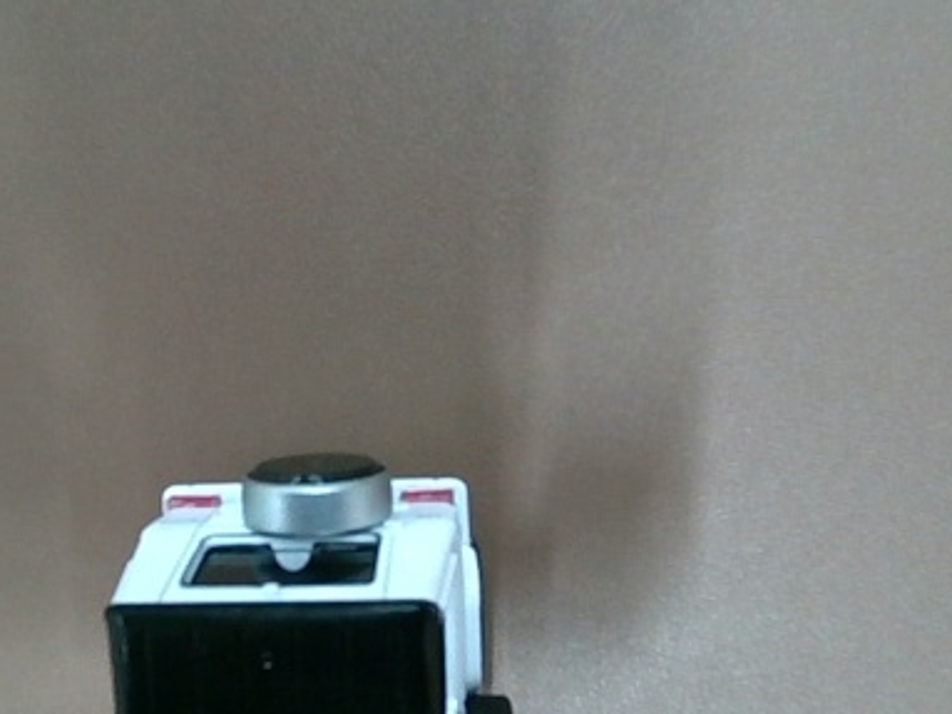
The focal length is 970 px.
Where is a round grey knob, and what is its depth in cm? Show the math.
Pixel: (316, 496)
Endpoints: (242, 496), (391, 496)
Apparent size = 391 − 242 = 149 px
Real size ≈ 2.1 cm
Distance from the camera = focal length × real size ÷ apparent size = 970 × 2.1 ÷ 149 = 13.7 cm
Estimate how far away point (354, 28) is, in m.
0.157
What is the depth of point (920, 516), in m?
0.157
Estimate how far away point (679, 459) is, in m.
0.161
